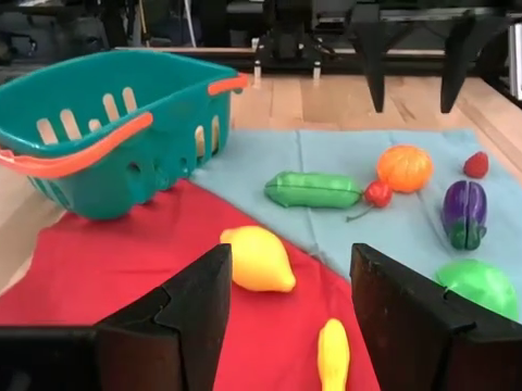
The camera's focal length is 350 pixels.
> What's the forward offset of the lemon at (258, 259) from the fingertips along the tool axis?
4.4 inches.
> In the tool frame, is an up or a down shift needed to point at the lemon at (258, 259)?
Down.
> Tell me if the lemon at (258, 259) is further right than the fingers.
No.
